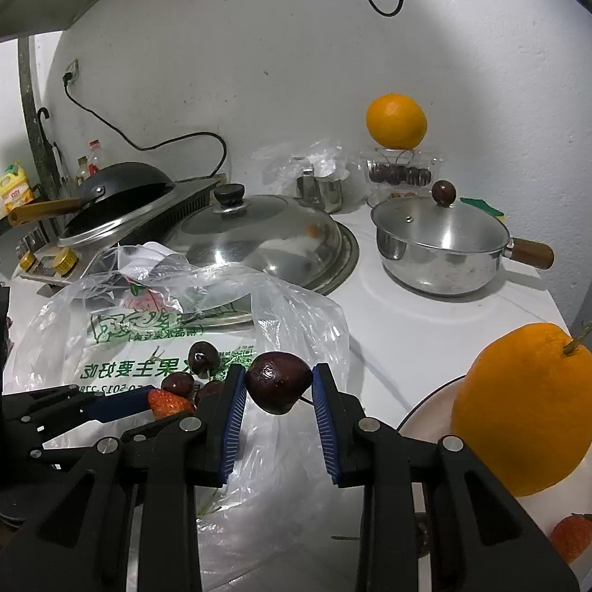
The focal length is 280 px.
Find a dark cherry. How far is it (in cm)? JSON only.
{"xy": [277, 382], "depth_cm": 11.2}
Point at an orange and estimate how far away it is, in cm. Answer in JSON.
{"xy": [395, 120], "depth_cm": 30.8}
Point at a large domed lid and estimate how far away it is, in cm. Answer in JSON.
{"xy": [255, 231], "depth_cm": 32.4}
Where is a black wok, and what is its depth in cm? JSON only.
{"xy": [118, 191], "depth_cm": 47.8}
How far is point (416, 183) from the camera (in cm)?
35.4
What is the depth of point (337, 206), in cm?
49.6
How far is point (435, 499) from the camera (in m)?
0.052
